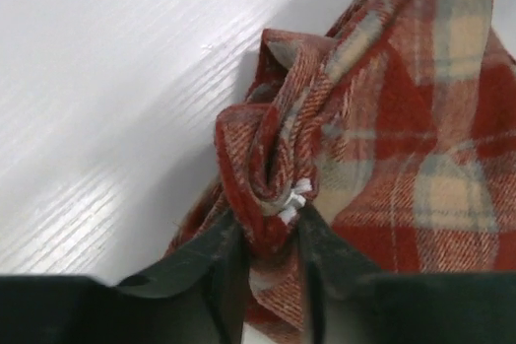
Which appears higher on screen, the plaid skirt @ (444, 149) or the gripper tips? The plaid skirt @ (444, 149).
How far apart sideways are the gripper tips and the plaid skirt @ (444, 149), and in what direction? 8.6 cm right.
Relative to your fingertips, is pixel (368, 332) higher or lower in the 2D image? Lower.
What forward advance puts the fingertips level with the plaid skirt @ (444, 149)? 4.9 cm.
